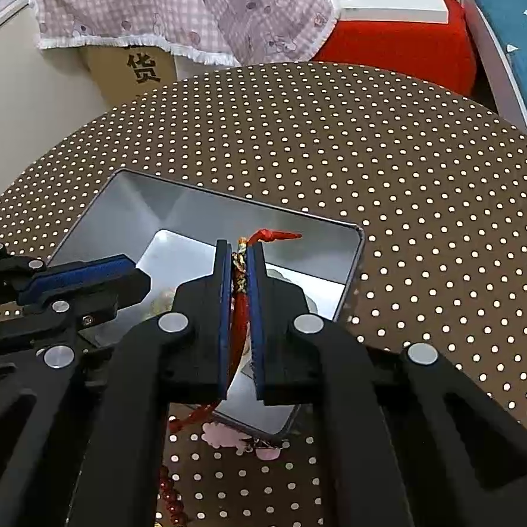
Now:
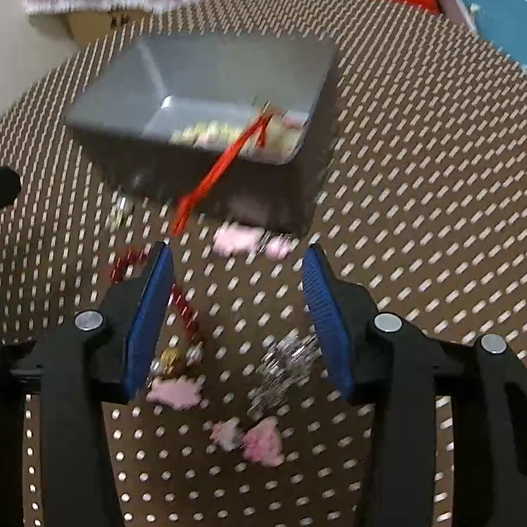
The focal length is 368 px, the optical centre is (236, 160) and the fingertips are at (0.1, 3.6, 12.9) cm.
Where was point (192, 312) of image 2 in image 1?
[177, 494]
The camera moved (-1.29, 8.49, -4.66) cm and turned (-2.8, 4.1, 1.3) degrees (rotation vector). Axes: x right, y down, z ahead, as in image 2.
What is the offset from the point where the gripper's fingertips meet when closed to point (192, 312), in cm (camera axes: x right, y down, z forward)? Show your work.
Match in image 1: (177, 494)
Lens distortion: too large to triangulate
Estimated depth ≈ 17.8 cm
Right of the camera ≈ -2.3 cm
Down from the camera ≈ 7.9 cm
From the fingertips = (right, down, depth) − fingertips = (-2.3, 7.9, 17.8) − (0.1, 3.6, 12.9) = (-2.4, 4.3, 4.9) cm
Between the fingers? no
